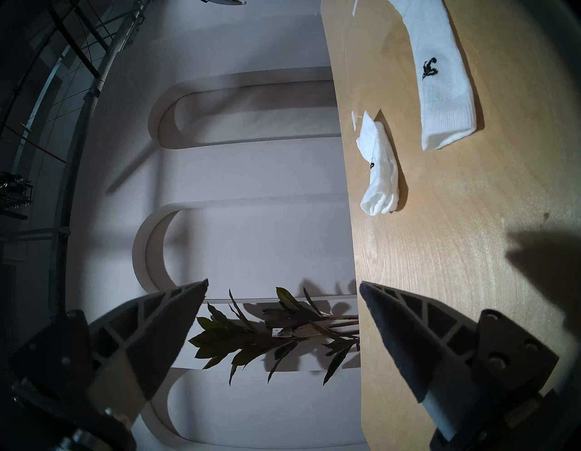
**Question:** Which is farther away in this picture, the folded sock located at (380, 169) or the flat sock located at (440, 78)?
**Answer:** The folded sock.

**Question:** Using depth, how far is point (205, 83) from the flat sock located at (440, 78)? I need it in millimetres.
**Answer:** Roughly 2488 millimetres.

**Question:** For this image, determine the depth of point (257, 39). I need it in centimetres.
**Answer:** Roughly 205.2 centimetres.

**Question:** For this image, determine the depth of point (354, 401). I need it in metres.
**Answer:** Roughly 1.550 metres.

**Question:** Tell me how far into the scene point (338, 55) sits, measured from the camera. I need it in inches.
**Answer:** Roughly 19.4 inches.

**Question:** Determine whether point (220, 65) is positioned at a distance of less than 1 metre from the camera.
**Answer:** No.

